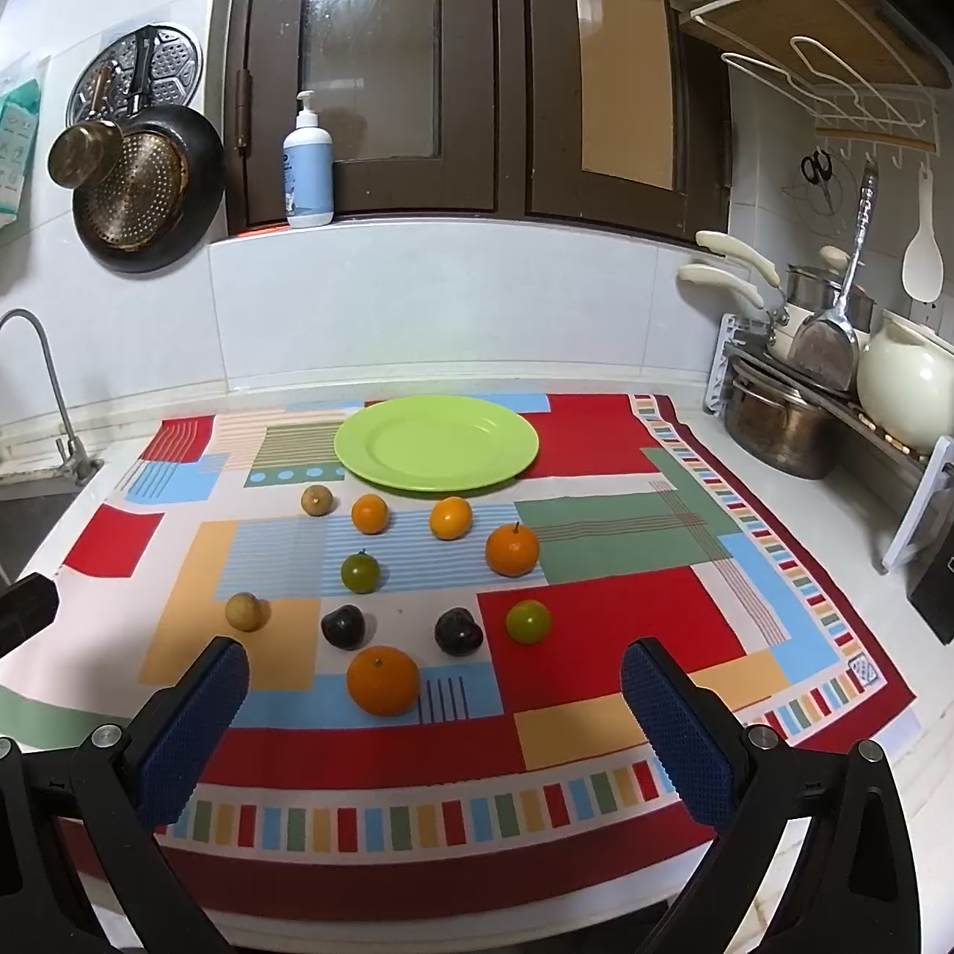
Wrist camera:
> What does the small shiny green fruit seen at column 528, row 621 measure across? Report lengths in cm. Roughly is fine. Just the number.
3
> I'd like the distance from the camera to the small shiny green fruit seen at column 528, row 621. Report lengths in cm. Roughly is fine. Just the number.
27
> What's farther from the viewpoint: the plate seen at column 430, row 445 or the big round orange seen at column 381, row 677?
plate
